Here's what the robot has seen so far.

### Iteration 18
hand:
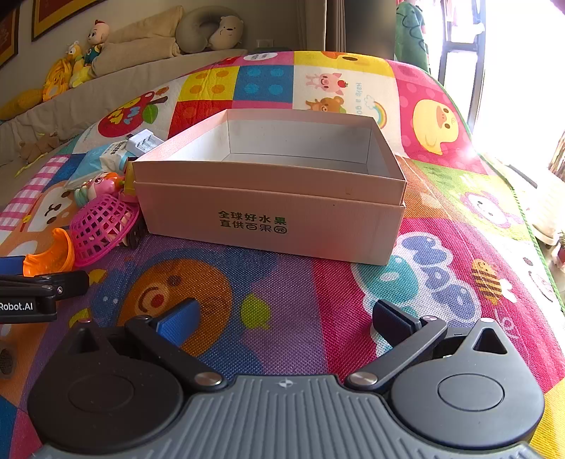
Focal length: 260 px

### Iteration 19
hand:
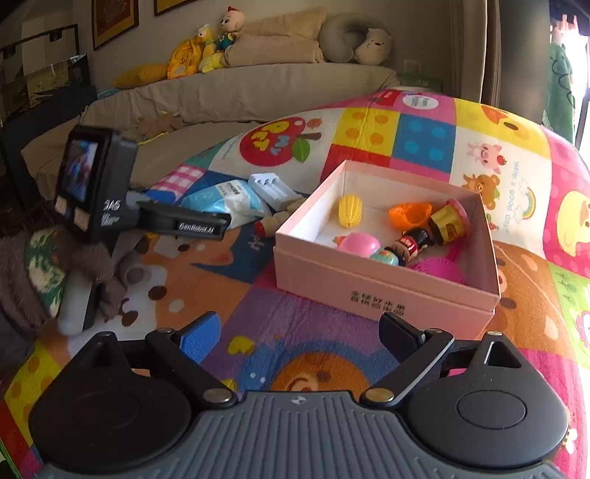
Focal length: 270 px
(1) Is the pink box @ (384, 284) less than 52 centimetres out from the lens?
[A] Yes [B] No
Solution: [A]
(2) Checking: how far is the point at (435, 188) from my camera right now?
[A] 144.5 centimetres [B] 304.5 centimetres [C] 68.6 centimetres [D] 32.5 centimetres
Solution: [D]
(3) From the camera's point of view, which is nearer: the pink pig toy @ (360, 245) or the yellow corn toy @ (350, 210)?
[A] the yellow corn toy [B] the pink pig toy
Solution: [B]
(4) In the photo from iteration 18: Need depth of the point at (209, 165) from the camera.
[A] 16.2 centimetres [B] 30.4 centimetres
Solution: [A]
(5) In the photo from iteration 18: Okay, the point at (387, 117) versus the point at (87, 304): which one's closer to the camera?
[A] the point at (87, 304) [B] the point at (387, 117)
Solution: [A]
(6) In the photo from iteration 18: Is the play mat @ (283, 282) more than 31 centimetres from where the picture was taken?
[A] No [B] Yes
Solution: [A]
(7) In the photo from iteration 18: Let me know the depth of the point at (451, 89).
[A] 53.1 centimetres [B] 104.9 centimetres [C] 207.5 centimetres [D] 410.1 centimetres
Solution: [C]
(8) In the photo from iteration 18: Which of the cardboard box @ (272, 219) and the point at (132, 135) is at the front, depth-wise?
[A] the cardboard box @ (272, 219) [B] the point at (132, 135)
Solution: [A]
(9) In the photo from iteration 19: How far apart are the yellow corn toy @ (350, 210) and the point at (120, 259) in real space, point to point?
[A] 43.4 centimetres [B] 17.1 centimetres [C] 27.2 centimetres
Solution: [C]
